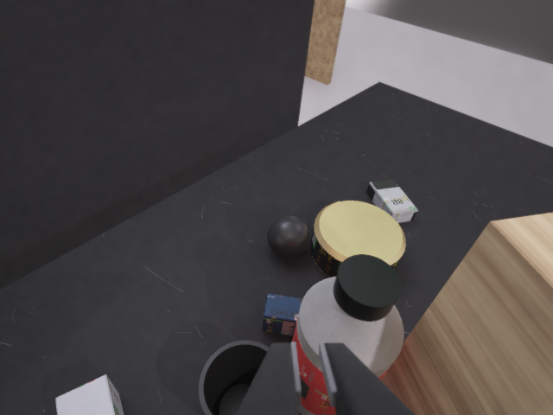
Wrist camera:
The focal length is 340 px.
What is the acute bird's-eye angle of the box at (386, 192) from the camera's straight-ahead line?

20°.

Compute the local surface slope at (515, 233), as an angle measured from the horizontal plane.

0°.

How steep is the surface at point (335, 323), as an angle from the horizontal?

58°.

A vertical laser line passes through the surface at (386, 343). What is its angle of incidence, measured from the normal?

58°.

